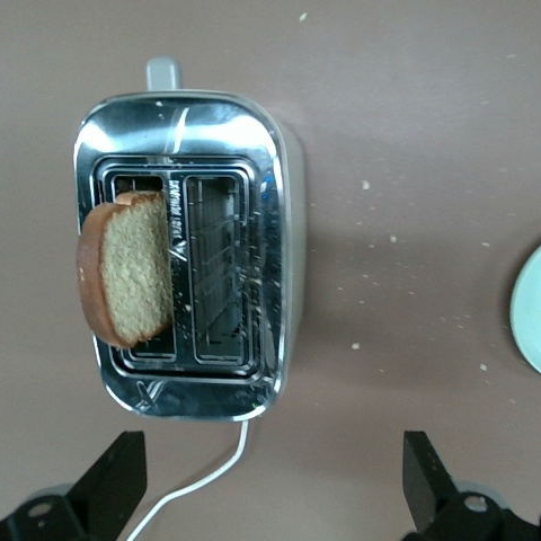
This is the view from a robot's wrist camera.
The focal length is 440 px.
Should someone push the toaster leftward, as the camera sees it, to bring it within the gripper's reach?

No

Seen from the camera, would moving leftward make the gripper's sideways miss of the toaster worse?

No

